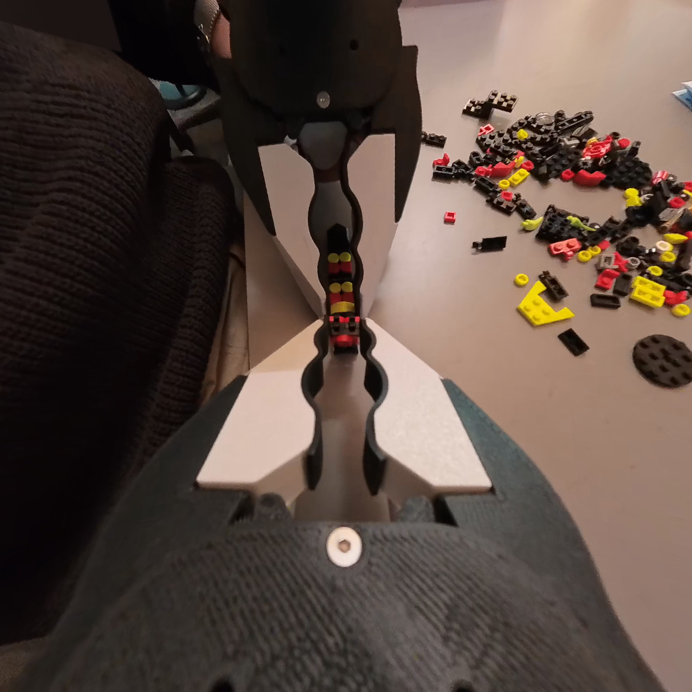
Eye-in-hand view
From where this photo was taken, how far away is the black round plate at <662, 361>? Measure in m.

I'd estimate 0.172m.

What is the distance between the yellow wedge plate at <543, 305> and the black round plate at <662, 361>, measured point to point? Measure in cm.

They're about 7.1cm apart.

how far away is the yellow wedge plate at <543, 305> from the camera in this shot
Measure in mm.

I'd estimate 189mm.

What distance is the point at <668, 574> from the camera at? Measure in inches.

It's roughly 5.5in from the lens.

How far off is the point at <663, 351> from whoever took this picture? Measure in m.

About 0.174m.

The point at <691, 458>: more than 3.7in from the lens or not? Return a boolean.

true

